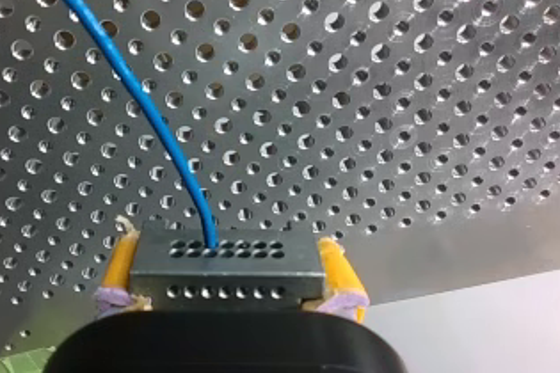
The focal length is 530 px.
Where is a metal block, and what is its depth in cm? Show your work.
Location: (262, 272)
Endpoints: (134, 267), (322, 271)
Span in the image = √((322 - 134)² + (271 - 267)²) = 188 px
Actual span ≈ 4.0 cm
Distance = focal length × actual span / span in the image = 530 × 4.0 / 188 = 11.3 cm
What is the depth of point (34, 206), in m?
0.293
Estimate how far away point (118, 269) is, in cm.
11.9
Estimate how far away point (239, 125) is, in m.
0.272
